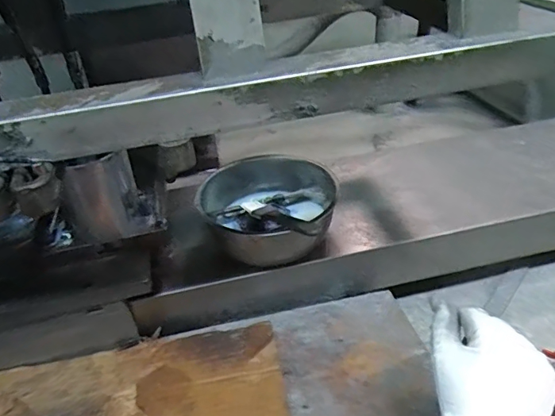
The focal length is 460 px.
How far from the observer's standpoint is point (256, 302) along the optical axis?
631 millimetres

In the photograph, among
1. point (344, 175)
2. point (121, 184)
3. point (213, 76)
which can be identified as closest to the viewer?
point (213, 76)

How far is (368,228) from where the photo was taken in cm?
65.4

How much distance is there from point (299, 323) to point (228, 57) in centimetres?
35.0

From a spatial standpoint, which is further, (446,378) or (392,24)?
(392,24)

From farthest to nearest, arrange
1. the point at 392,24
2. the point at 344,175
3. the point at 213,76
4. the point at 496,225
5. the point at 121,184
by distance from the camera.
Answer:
the point at 392,24 → the point at 344,175 → the point at 496,225 → the point at 121,184 → the point at 213,76

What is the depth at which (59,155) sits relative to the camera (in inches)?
14.36

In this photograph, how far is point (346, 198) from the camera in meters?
0.708

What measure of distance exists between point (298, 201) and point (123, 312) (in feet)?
0.932

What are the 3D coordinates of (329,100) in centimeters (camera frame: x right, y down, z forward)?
(4.4, -9.3, 39.5)

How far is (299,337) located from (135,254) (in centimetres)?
23.4

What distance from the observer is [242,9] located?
1.206 ft

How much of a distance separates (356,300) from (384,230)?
10.6 centimetres

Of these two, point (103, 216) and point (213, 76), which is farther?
point (103, 216)

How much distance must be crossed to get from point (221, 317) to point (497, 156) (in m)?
0.515

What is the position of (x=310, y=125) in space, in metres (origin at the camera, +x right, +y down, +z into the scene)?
(0.084, -0.206, 1.151)

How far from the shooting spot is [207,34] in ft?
1.204

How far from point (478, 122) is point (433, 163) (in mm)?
492

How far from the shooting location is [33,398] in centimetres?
52.6

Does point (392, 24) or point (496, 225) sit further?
point (392, 24)

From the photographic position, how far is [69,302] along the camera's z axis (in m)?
0.528

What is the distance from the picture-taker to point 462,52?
1.299 feet

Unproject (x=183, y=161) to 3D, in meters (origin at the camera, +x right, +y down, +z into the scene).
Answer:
(-0.081, -0.040, 0.393)
